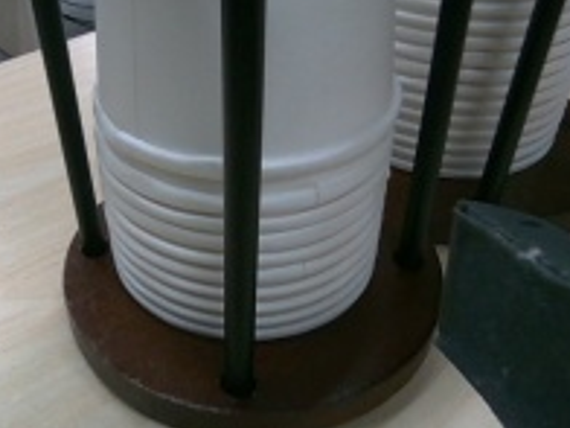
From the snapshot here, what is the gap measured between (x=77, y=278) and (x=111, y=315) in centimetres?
1.8

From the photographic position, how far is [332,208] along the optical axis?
5.55 inches

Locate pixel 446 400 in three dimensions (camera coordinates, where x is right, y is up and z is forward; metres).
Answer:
(0.037, -0.045, 0.163)

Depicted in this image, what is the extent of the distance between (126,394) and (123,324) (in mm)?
17

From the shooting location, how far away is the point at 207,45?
114 millimetres

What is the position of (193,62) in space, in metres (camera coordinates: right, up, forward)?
(-0.017, 0.028, 0.116)

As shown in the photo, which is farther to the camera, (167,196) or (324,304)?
(324,304)

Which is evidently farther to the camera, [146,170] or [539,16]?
[539,16]

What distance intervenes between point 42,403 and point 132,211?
0.177 feet

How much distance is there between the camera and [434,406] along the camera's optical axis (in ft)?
0.529

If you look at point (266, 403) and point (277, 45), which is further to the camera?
point (266, 403)

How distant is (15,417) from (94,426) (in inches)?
0.78

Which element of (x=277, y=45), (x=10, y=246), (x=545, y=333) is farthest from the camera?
(x=10, y=246)

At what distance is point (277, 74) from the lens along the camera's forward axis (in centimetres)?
12.0

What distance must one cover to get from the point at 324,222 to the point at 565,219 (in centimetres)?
10.1

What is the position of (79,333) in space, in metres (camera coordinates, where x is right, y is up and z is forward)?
(-0.052, -0.031, 0.155)

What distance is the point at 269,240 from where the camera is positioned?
13.7 cm

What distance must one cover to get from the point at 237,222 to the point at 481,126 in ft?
0.385

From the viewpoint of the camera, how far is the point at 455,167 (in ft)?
0.698

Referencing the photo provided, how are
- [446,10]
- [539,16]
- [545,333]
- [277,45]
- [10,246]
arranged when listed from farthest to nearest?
[10,246]
[539,16]
[446,10]
[277,45]
[545,333]

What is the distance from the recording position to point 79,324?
0.156m

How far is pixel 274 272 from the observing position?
0.144m

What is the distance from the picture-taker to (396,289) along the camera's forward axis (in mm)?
175
